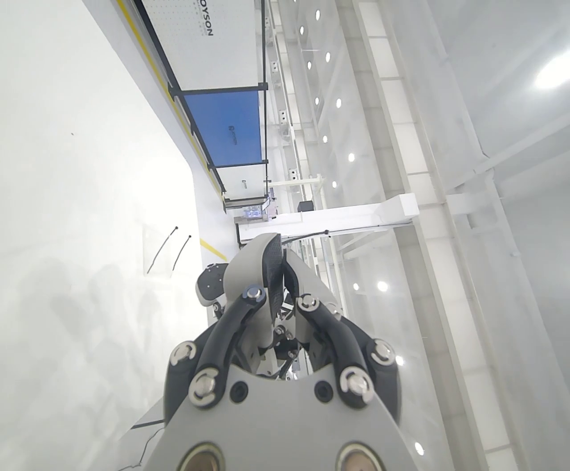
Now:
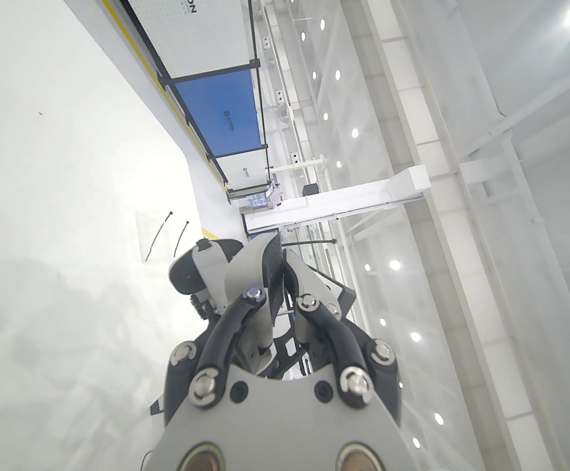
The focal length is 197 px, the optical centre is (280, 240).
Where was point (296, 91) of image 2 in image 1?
[299, 113]
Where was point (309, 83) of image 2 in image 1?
[312, 107]
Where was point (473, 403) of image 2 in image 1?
[452, 433]
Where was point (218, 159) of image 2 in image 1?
[218, 169]
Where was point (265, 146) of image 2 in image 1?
[265, 161]
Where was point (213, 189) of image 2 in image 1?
[211, 197]
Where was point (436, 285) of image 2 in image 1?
[421, 309]
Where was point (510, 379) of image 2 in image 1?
[488, 410]
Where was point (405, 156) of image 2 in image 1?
[397, 183]
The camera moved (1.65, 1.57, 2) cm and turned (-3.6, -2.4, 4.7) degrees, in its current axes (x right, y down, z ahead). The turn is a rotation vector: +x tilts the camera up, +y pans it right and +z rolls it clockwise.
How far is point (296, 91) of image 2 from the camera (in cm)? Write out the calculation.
Match in image 1: (299, 113)
Lens distortion: small
With the camera's turn undone = (299, 113) rotated by (3.6, 2.4, -4.7) degrees = (297, 93)
Disparity in y = 93 - 91 = 2 px, too small to triangulate
Estimated depth ≈ 484.9 cm
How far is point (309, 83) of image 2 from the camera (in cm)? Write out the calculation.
Match in image 1: (312, 107)
Lens distortion: small
With the camera's turn undone = (312, 107) rotated by (3.6, 2.4, -4.7) degrees = (310, 84)
Disparity in x = 310 - 309 = 1 px, too small to triangulate
Estimated depth ≈ 479.4 cm
